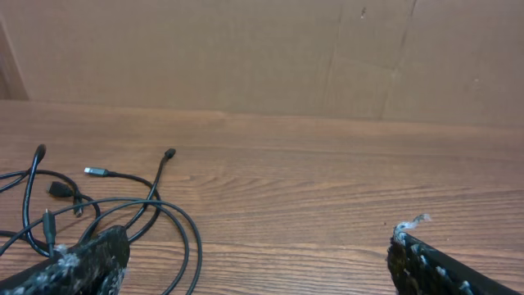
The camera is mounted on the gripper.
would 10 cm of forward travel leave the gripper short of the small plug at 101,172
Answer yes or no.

yes

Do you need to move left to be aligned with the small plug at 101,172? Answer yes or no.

yes

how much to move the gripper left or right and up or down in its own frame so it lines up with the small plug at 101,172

23.2 cm to the left; 12.6 cm down

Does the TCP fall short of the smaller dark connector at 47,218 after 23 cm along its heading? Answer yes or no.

no

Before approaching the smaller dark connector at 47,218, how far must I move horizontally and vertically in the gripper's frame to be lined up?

20.7 cm to the left; 10.0 cm down

